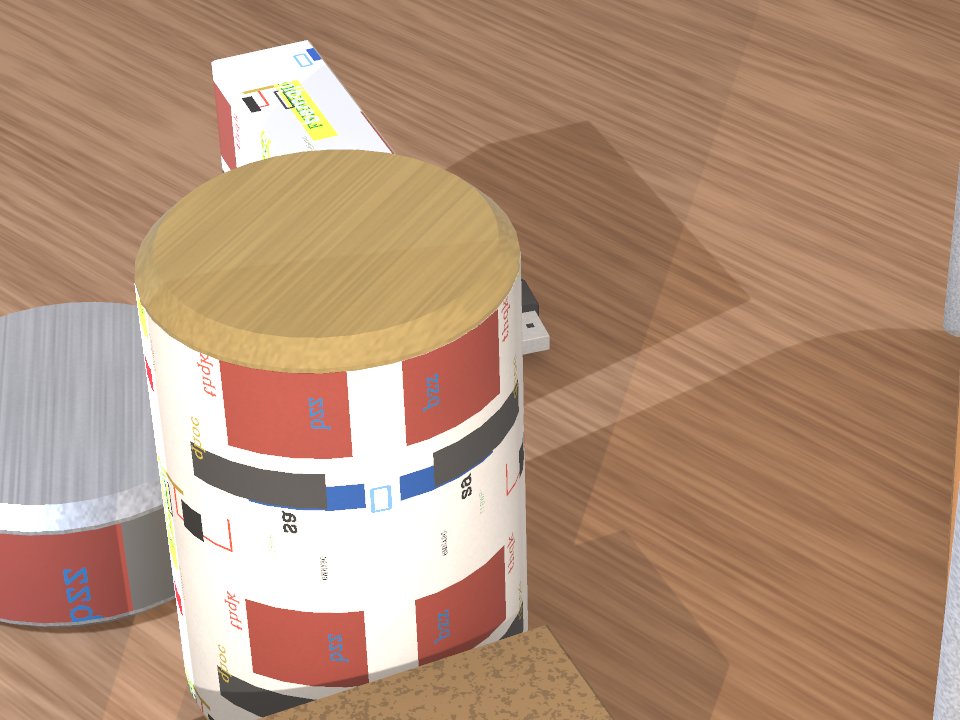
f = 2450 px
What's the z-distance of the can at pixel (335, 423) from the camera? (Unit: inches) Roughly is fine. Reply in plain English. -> Approximately 18 inches.
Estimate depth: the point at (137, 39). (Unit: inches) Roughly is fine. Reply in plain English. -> 30 inches.
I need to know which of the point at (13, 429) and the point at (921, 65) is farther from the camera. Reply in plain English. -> Probably the point at (921, 65).
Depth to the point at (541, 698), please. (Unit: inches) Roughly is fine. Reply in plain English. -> Around 19 inches.
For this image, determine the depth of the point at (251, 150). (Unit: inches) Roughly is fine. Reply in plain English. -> Around 23 inches.
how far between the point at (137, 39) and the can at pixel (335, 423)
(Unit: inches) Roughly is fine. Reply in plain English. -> 14 inches or so.
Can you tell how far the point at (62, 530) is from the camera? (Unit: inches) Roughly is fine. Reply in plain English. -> 21 inches from the camera.
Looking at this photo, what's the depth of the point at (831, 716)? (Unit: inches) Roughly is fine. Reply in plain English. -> 20 inches, roughly.
